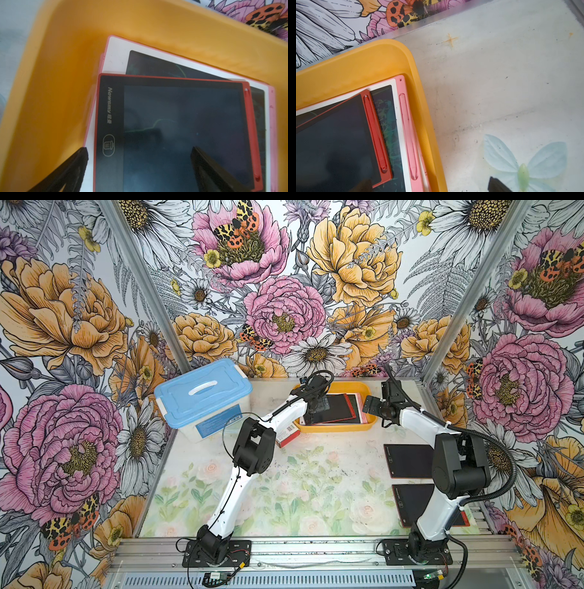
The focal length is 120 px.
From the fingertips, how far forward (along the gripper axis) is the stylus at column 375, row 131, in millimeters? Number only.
102
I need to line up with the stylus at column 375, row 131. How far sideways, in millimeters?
90 left
